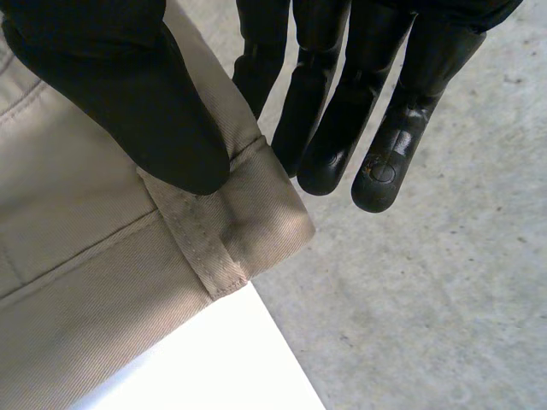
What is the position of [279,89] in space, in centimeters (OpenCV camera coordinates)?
(1.7, -22.0, 65.6)

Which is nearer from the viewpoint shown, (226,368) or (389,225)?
(226,368)

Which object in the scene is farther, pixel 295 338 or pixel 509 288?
pixel 295 338

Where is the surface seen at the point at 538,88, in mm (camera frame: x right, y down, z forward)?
(412, -175, 512)

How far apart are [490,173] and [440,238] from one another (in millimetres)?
130

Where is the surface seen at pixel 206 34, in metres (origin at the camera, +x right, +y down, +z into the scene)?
(-0.135, -0.353, 0.704)

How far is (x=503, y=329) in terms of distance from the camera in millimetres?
536

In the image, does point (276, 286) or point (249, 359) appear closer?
point (249, 359)

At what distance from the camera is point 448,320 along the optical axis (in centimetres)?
56.5

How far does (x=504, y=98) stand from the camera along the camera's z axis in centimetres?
52.8

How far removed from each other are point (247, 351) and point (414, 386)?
306 mm

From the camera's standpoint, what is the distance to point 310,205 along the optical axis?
64.1 cm

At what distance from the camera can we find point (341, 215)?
0.622 m

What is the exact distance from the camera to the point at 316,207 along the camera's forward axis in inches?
25.11

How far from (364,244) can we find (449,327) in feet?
0.637

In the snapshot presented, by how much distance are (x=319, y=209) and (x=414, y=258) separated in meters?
0.186

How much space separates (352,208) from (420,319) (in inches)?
8.77

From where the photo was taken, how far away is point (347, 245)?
2.034ft

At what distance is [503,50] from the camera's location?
52.7 cm

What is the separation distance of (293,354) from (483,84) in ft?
1.926

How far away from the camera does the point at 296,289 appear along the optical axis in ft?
2.156
